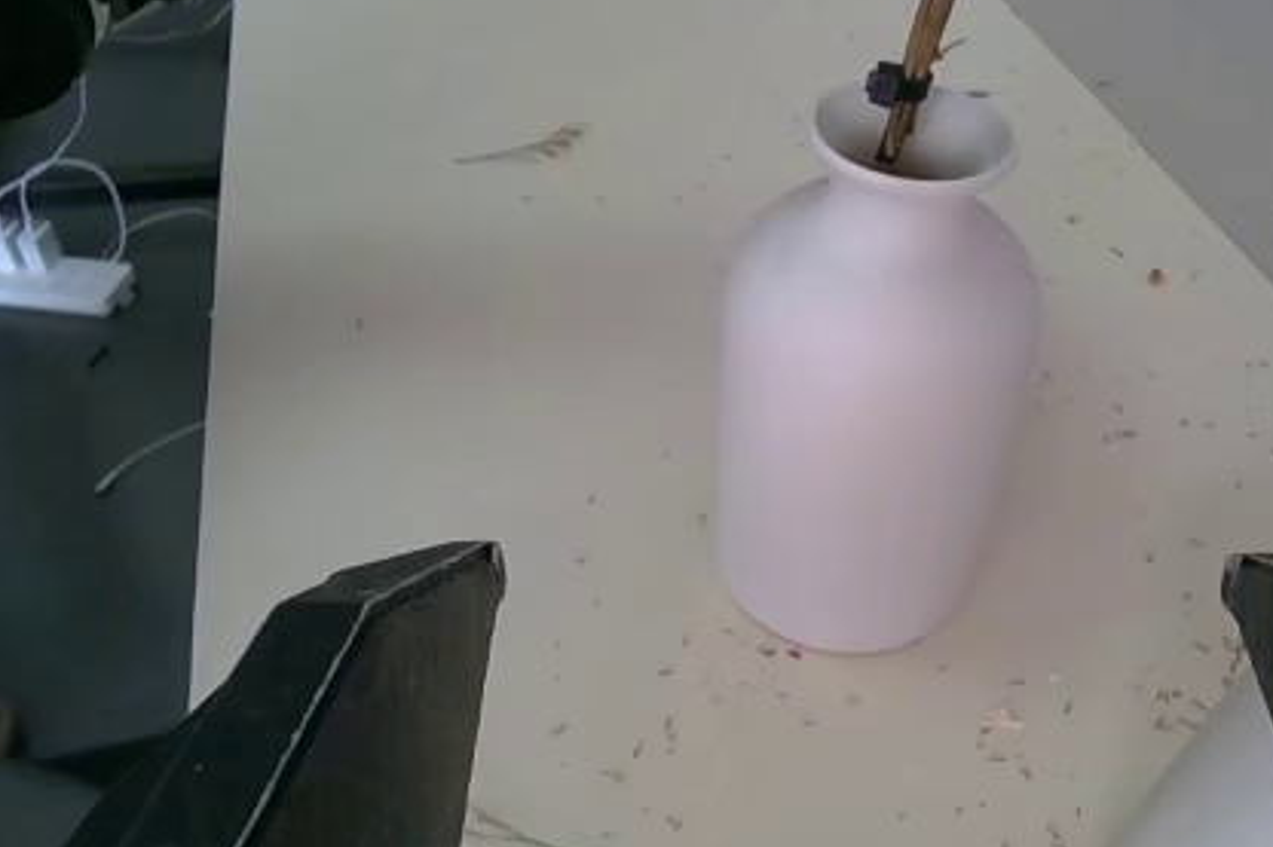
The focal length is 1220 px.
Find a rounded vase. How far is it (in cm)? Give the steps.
Location: (876, 405)
Edges: (719, 365), (1034, 376)
Apparent size = sqrt((1034 - 719)**2 + (376 - 365)**2) = 315 px
Actual size ~ 7.6 cm
Distance from the camera = focal length * actual size / apparent size = 1220 * 7.6 / 315 = 29.4 cm
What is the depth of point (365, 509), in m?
0.357
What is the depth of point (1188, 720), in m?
0.330
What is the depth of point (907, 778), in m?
0.309
